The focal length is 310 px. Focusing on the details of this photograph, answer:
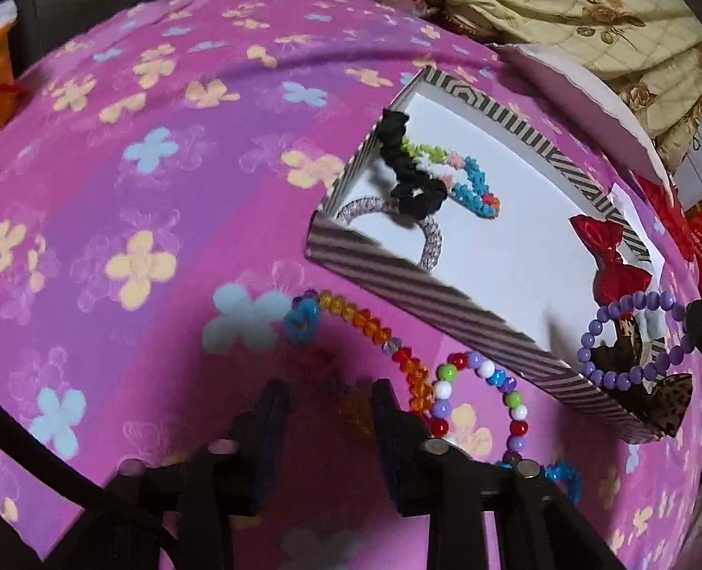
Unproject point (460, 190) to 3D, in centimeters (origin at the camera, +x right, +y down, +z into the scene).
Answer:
(7.2, -6.3, 19.0)

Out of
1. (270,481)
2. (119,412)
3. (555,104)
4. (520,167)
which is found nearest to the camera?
(270,481)

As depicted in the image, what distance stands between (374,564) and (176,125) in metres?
0.28

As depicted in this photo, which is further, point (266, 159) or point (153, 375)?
point (266, 159)

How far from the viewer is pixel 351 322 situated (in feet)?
0.48

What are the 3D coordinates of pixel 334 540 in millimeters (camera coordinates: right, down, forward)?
(-5, 111, 101)

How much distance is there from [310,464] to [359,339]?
61 millimetres

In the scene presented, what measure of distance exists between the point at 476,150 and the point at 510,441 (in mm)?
227

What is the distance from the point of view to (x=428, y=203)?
0.17 metres

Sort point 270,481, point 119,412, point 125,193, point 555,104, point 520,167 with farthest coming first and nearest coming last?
1. point 555,104
2. point 520,167
3. point 125,193
4. point 119,412
5. point 270,481

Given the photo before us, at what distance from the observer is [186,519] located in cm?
4.5

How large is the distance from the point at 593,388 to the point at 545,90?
0.51m

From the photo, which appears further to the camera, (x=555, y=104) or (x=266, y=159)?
(x=555, y=104)

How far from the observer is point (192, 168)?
15.9 centimetres

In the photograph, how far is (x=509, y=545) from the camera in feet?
0.15

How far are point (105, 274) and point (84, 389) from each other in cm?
5.9

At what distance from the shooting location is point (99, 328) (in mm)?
110

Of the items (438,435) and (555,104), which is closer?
(438,435)

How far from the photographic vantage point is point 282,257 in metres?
0.15

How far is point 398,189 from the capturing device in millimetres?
158

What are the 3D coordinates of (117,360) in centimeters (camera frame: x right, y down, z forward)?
(-10.5, 3.2, 10.8)

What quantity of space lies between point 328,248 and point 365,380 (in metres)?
0.06

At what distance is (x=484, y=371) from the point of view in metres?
0.15
